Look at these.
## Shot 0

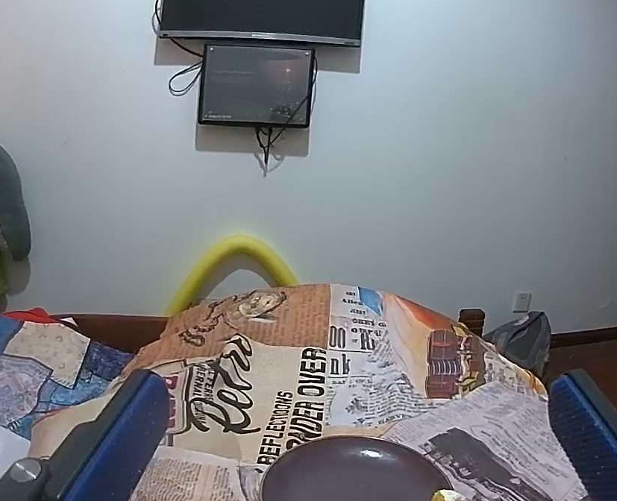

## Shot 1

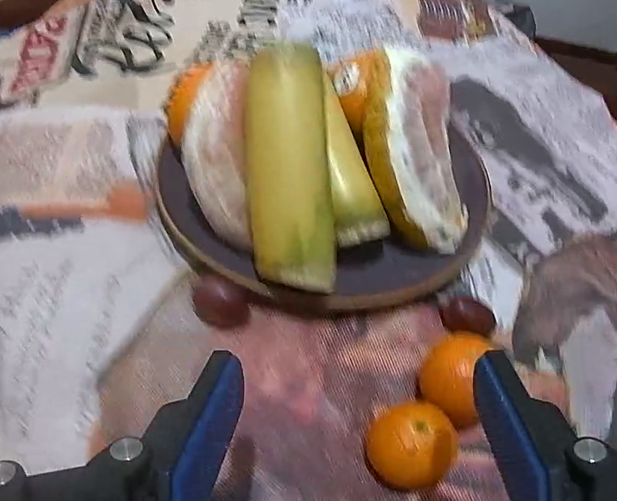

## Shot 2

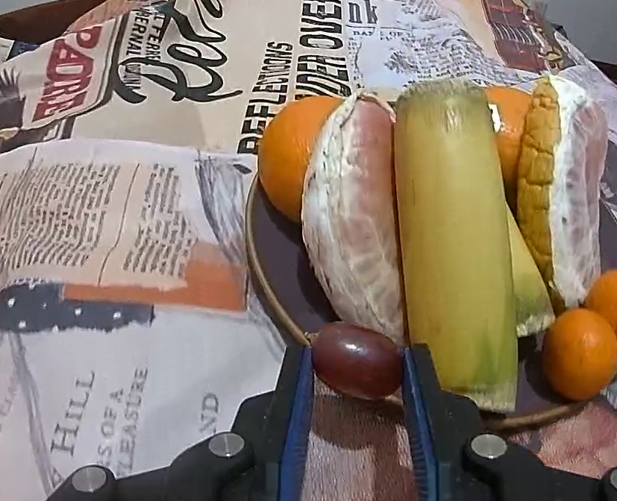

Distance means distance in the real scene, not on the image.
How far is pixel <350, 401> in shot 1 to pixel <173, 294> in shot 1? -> 9.3 cm
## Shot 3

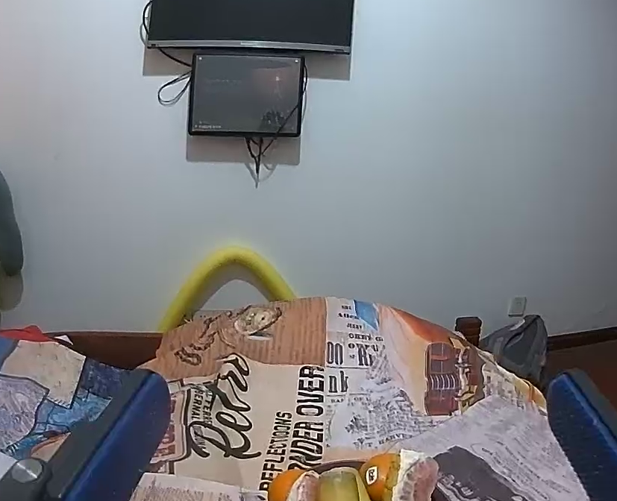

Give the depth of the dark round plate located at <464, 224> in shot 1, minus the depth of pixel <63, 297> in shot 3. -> -140.3 cm
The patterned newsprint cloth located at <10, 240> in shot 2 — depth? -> 18.7 cm
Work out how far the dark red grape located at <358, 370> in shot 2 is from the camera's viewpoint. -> 11.8 cm
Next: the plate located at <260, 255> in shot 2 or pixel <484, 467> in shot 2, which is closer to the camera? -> Pixel <484, 467> in shot 2
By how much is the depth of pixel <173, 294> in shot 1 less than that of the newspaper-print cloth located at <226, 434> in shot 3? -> 37.6 cm
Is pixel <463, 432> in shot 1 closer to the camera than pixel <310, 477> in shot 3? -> Yes
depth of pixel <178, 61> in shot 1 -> 35.9 cm
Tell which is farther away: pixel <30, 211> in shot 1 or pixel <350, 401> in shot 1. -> Pixel <30, 211> in shot 1
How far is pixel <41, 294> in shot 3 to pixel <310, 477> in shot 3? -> 163.3 cm
